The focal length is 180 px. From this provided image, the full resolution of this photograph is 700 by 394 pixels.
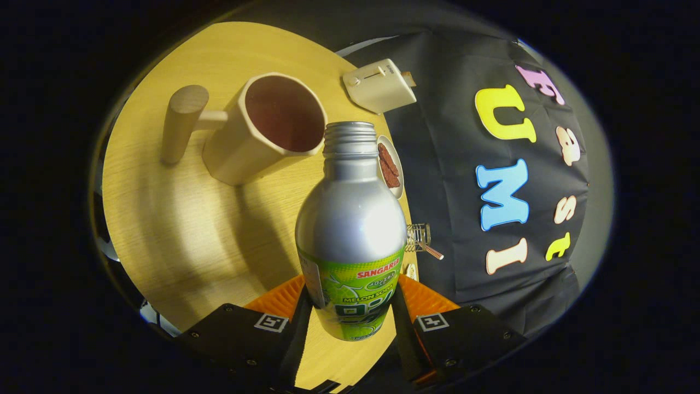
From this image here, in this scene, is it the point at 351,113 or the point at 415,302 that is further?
the point at 351,113

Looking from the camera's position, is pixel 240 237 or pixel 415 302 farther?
pixel 240 237

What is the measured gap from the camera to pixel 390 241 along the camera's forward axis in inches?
3.24

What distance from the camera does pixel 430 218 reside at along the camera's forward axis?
0.78 m

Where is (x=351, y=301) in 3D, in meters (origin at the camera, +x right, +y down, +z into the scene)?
(-0.002, 0.066, 0.091)

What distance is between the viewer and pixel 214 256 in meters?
0.15

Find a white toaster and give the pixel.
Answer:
(379, 85)

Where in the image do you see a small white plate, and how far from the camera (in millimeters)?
(398,190), 549 millimeters

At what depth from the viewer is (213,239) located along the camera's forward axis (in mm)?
153

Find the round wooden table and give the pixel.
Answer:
[181, 230]

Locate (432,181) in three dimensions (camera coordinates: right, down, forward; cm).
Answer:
(34.8, -11.3, 73.4)

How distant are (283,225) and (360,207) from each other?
0.615 feet

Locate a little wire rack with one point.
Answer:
(419, 239)

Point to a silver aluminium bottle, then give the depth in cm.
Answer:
[351, 219], 7.7 cm

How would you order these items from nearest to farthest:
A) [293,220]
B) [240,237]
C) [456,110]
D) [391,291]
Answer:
[391,291], [240,237], [293,220], [456,110]

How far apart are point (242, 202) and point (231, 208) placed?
0.059ft

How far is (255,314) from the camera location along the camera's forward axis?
6.5 cm

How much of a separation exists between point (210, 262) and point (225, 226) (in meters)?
0.05

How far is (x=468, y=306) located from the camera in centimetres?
6.7

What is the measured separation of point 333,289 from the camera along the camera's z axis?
0.288 feet

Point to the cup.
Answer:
(262, 128)

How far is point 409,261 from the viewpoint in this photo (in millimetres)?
639

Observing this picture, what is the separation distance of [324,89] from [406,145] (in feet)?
1.63
